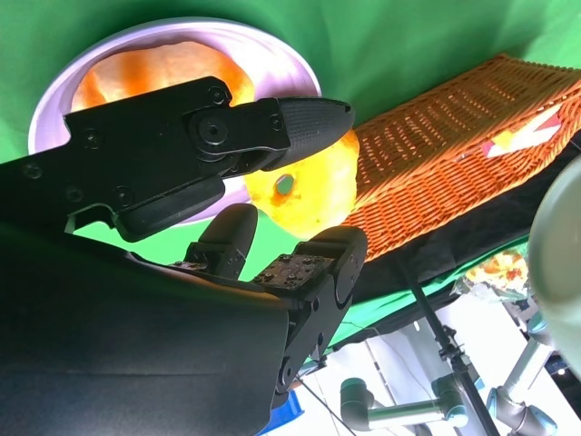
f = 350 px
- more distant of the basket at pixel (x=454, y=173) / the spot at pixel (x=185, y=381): The basket at pixel (x=454, y=173)
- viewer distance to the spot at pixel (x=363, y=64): 30 cm
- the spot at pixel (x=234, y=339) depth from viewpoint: 7 cm
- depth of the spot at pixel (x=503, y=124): 28 cm
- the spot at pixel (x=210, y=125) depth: 8 cm
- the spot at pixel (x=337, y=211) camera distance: 28 cm
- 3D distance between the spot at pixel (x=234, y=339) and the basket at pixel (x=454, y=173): 46 cm
